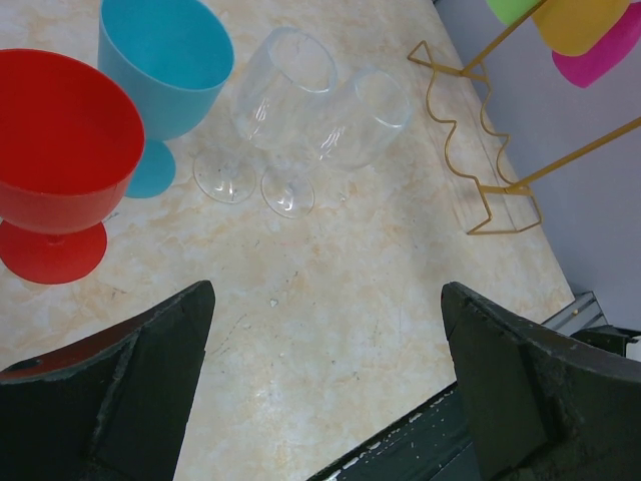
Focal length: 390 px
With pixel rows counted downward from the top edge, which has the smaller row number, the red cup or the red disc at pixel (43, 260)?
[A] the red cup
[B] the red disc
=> [A] the red cup
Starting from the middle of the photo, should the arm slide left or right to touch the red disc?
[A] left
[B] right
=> [A] left
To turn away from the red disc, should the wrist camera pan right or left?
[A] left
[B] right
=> [B] right
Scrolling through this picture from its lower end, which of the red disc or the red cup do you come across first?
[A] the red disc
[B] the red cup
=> [A] the red disc
